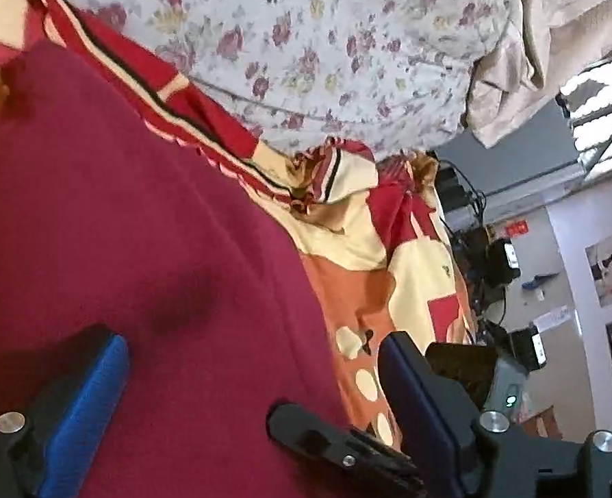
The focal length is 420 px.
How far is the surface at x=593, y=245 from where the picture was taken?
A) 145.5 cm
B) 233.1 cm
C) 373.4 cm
C
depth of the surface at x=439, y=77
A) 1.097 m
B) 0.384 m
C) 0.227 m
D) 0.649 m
D
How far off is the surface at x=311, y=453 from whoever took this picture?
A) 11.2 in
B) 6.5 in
B
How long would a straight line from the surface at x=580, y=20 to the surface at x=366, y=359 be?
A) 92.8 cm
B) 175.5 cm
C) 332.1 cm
A
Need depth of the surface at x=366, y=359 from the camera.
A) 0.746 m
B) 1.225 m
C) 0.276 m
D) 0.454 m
D
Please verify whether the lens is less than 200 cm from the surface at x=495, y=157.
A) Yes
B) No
A
